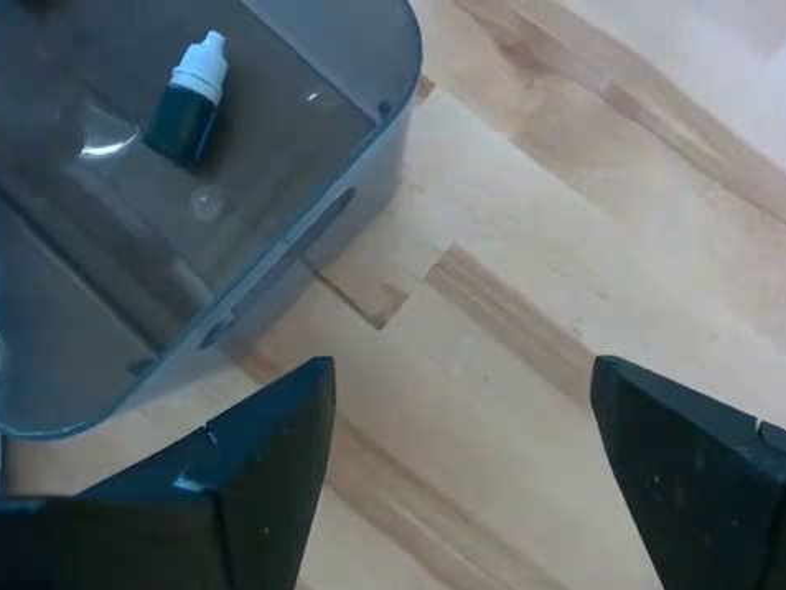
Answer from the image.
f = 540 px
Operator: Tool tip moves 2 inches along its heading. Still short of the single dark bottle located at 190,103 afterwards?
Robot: Yes
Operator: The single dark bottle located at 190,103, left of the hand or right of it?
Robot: left
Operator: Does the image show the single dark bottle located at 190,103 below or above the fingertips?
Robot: Above
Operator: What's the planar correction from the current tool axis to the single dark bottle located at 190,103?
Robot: 3.8 inches left, then 2.1 inches up
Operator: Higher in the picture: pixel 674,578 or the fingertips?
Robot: The fingertips
